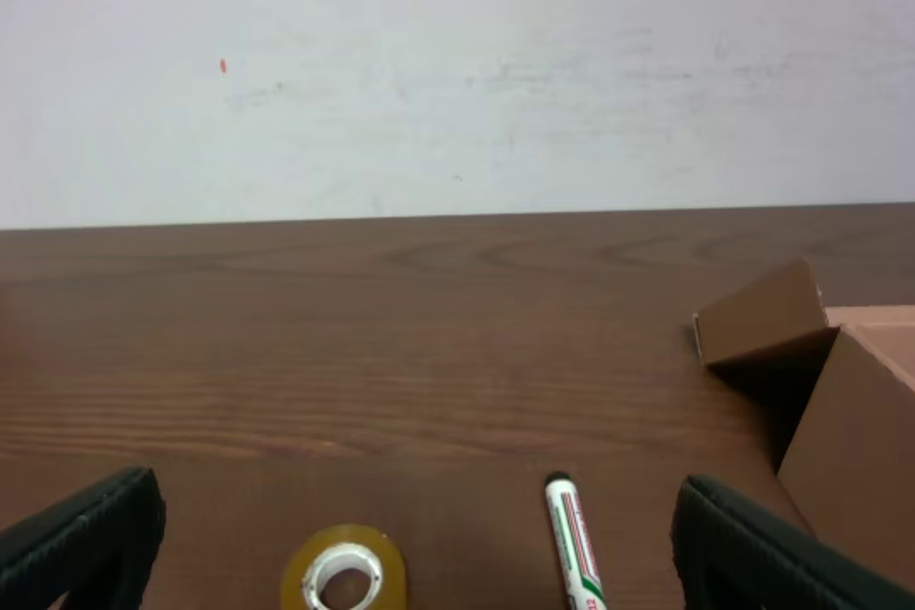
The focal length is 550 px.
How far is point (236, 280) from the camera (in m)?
0.509
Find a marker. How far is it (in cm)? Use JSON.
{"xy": [561, 492], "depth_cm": 27.4}
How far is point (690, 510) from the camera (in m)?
0.089
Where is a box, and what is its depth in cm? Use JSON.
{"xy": [866, 466], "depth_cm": 22.9}
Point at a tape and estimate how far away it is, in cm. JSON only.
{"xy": [346, 548], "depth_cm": 25.2}
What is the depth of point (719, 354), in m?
0.353
